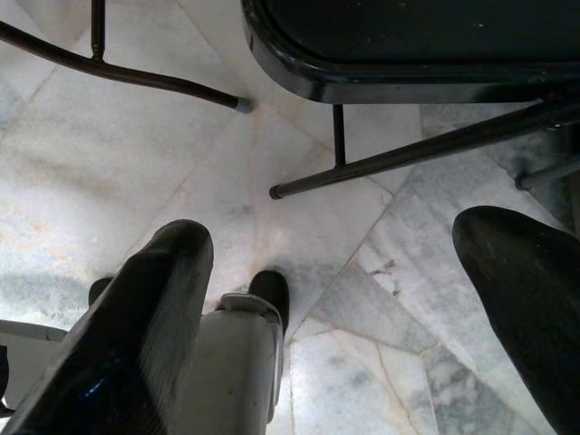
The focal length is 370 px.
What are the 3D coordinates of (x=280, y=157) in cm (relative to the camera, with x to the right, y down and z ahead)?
(-1.9, -10.0, 63.6)

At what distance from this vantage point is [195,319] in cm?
9.2

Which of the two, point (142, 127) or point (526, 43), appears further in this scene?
point (142, 127)

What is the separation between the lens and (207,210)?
63.4 centimetres

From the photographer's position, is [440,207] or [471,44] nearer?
[471,44]

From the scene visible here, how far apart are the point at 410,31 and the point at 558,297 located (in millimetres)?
204

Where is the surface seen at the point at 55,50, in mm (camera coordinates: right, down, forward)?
(-302, -211, 467)

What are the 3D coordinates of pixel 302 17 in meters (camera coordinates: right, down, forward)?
(0.007, -0.122, 0.225)

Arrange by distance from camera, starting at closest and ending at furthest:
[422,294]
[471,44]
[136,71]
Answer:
[471,44] < [136,71] < [422,294]

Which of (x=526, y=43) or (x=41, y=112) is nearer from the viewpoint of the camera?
(x=526, y=43)

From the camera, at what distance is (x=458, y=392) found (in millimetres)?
617

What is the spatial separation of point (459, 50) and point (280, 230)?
0.445 m

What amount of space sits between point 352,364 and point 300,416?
123 millimetres

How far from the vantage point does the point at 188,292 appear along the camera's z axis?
0.081 meters

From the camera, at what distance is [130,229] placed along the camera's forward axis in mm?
634

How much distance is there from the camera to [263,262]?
2.064ft

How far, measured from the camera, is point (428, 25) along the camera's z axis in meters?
0.223

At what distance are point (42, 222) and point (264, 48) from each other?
1.962 ft

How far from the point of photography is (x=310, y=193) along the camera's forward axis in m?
0.633

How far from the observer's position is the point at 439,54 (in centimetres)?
22.1

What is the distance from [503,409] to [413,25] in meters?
0.654

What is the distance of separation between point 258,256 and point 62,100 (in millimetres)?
449

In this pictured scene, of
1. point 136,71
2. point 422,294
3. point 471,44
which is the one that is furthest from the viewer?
point 422,294
